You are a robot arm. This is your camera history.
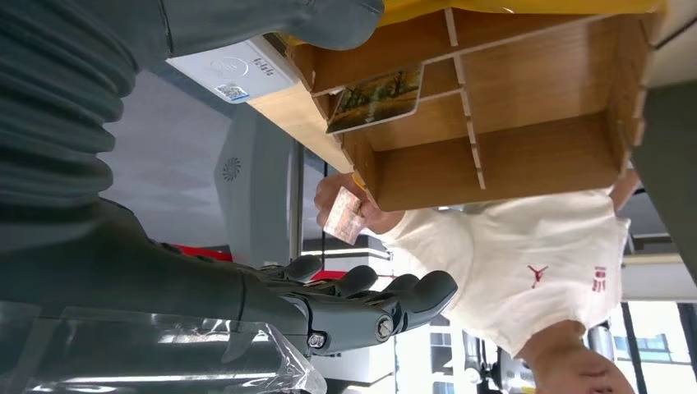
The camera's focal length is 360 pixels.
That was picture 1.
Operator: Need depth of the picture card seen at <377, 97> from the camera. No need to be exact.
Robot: 20 cm, roughly.
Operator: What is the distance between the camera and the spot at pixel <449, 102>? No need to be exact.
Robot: The depth is 27 cm.
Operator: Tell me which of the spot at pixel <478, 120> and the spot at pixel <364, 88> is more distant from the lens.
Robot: The spot at pixel <478, 120> sits farther back.
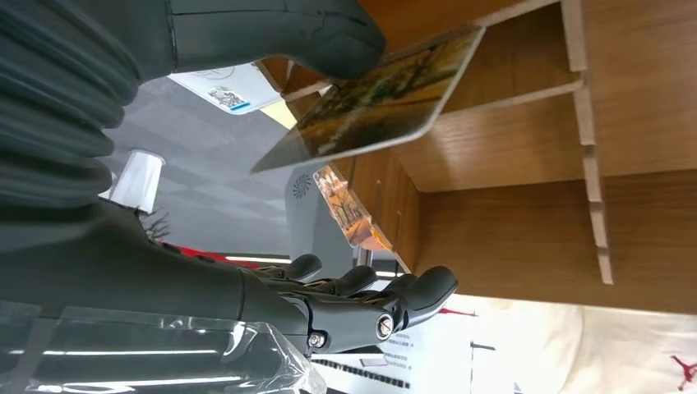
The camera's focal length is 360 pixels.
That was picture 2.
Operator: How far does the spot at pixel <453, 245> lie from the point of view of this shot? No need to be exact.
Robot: It's 19 cm away.
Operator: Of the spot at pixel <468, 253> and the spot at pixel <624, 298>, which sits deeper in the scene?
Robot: The spot at pixel <468, 253> is the farther one.
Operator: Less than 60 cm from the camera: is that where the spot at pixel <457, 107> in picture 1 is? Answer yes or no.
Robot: yes
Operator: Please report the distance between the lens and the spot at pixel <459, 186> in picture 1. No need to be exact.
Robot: Maybe 29 cm.
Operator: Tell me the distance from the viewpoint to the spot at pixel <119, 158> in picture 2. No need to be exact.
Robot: I'd estimate 289 cm.
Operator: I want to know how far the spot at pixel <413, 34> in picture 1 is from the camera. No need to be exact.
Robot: About 20 cm from the camera.
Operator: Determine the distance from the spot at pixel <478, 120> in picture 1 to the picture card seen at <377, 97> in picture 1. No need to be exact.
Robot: Around 12 cm, point to point.
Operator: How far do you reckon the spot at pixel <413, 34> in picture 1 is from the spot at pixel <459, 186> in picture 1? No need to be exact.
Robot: approx 13 cm
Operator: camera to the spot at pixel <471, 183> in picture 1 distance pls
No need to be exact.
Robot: I'd estimate 28 cm.
